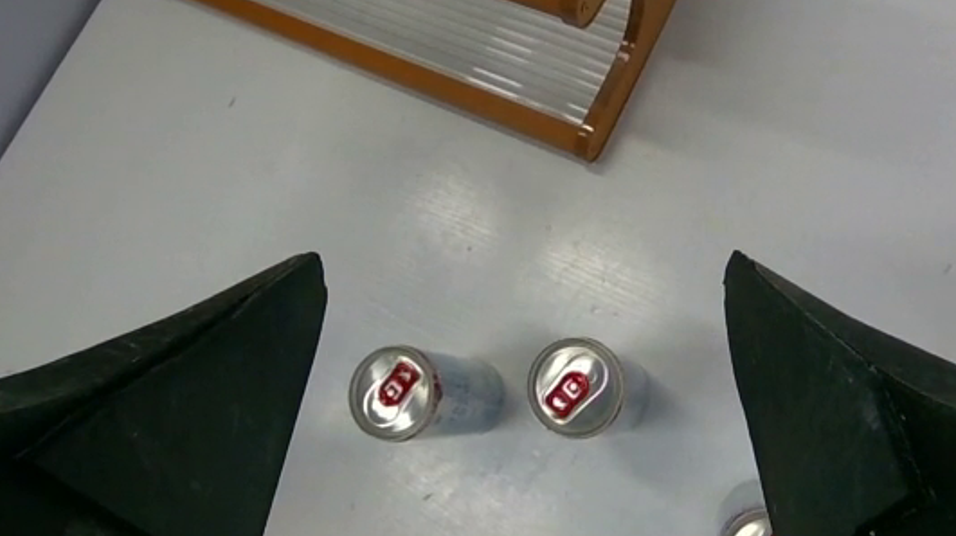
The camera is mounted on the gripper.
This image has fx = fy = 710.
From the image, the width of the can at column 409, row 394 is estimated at 0.04m.
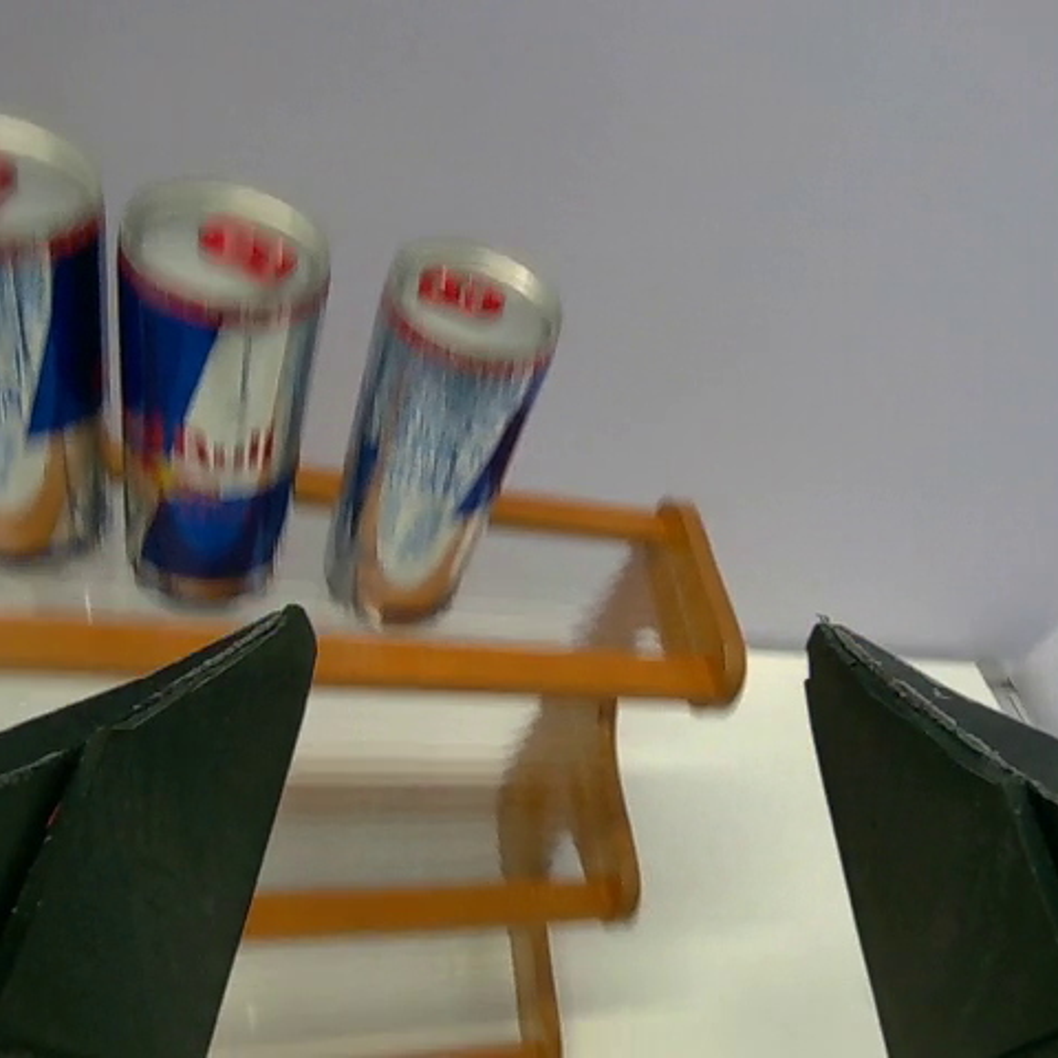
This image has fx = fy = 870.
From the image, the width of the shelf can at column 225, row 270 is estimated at 0.05m.
